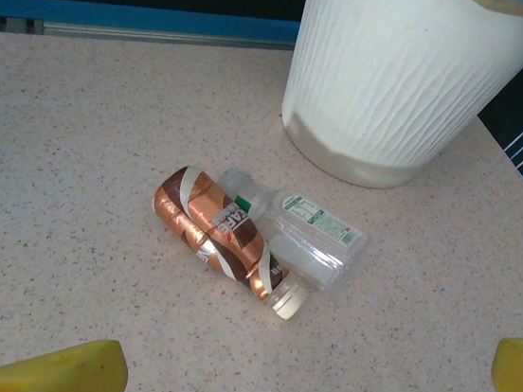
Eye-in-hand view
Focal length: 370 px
**Question:** Sideways, where's the copper-labelled bottle at 221,236 compared to the fingertips, in centimetres? Leave out the unit. Use signs: + is right.
**Answer:** -7.2

**Question:** Is the gripper going to be short of the copper-labelled bottle at 221,236 even after moving 40 cm in the direction it points? True or false?
**Answer:** false

